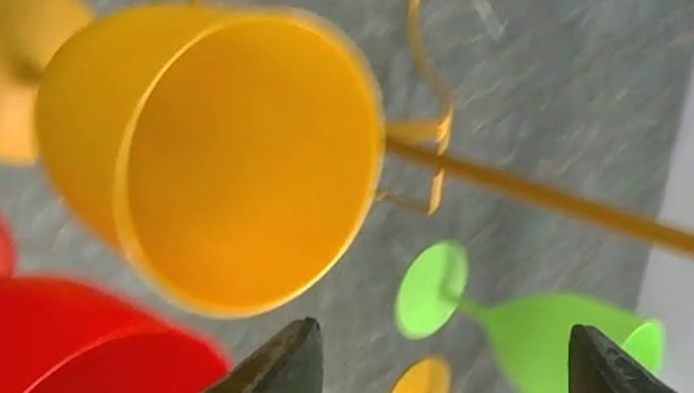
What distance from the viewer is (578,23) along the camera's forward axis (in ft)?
1.93

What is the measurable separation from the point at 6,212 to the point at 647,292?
72.8 centimetres

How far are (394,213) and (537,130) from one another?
0.534 feet

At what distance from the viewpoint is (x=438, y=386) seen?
594mm

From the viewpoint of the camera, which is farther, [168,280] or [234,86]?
[234,86]

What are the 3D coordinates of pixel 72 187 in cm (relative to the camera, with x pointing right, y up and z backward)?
(-6.9, 0.2, -20.5)

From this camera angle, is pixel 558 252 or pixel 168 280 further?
pixel 558 252

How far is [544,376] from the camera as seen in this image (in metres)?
0.44

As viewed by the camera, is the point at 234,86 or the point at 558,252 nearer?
the point at 234,86

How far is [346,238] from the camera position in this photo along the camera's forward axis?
0.772 ft

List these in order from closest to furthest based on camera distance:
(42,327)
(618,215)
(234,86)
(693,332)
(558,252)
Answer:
(42,327), (234,86), (618,215), (558,252), (693,332)

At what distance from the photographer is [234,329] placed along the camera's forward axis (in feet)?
1.44

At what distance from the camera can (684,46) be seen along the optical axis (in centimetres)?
73.5

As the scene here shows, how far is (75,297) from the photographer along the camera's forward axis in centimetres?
23.7

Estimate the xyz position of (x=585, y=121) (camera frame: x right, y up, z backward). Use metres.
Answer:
(0.207, 0.065, -0.637)

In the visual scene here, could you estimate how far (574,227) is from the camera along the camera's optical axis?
0.68 meters

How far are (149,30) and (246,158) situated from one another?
64mm

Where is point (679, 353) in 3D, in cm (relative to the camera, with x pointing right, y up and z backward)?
(39.7, -18.7, -84.7)

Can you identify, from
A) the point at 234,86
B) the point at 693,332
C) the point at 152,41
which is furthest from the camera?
the point at 693,332

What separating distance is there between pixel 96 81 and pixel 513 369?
0.34 meters

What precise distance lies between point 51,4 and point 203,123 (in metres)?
0.10

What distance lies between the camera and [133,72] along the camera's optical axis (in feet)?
0.63
